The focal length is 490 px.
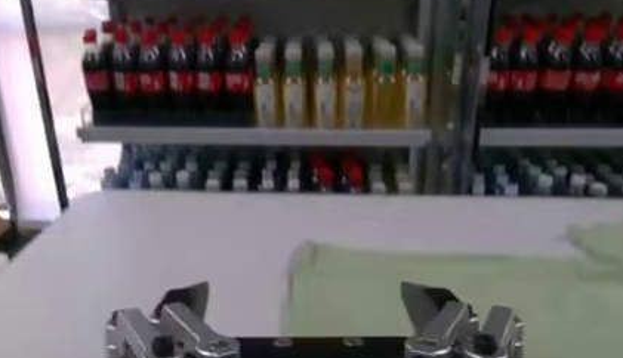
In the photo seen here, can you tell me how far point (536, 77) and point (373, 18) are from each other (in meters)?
0.488

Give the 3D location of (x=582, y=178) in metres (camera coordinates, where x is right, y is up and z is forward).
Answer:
(0.680, 0.002, 1.273)

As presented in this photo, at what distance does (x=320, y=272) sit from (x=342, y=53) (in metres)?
0.796

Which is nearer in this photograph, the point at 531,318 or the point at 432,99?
the point at 531,318

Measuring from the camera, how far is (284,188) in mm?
1289

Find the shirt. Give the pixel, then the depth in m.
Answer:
(543, 302), 0.494 m

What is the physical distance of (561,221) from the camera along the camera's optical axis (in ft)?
2.105

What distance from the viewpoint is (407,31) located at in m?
1.444

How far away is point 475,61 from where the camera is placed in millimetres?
1035

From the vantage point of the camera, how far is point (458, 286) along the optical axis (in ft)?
1.692

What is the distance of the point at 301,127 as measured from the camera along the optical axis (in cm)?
121.3

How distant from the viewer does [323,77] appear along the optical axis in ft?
3.863

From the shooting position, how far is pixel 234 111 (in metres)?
1.213

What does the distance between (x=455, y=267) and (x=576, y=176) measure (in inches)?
35.20

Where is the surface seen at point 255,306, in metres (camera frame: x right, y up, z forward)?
(-0.056, -0.125, 0.476)

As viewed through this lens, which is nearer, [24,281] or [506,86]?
[24,281]

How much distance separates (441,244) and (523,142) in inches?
28.57
